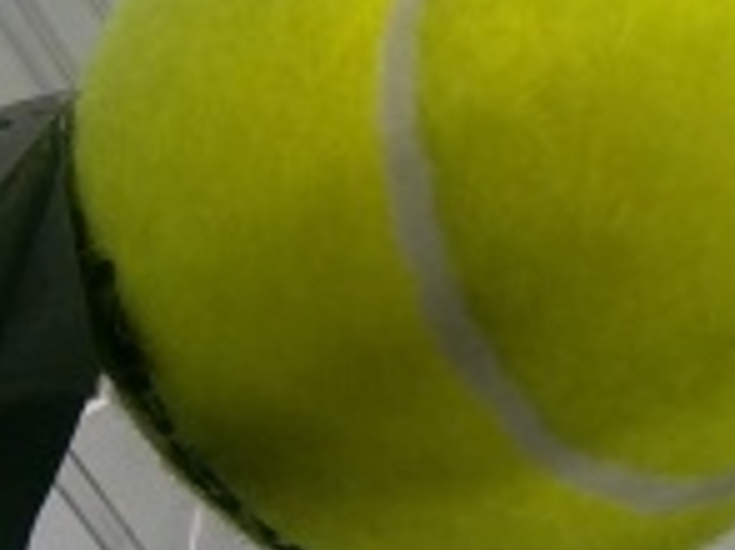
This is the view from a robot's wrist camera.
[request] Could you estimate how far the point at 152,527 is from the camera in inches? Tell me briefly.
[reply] Around 8.2 in.
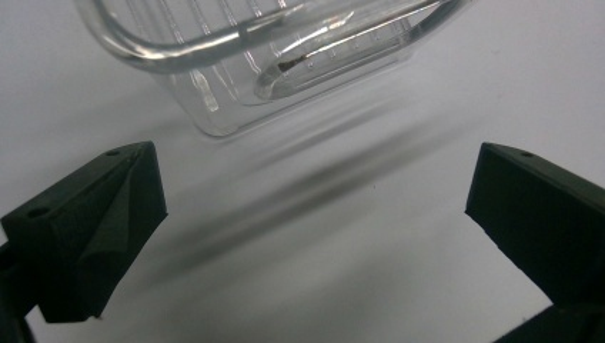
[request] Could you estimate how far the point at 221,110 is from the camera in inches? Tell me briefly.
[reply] Around 4.5 in.
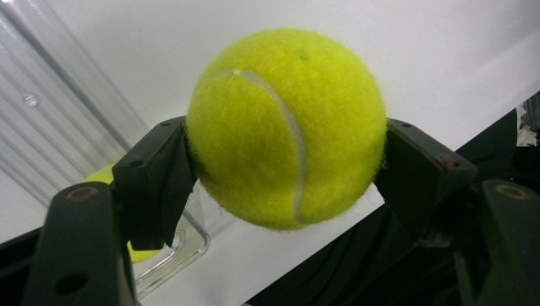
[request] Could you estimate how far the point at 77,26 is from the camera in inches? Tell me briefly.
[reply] Around 7.0 in.
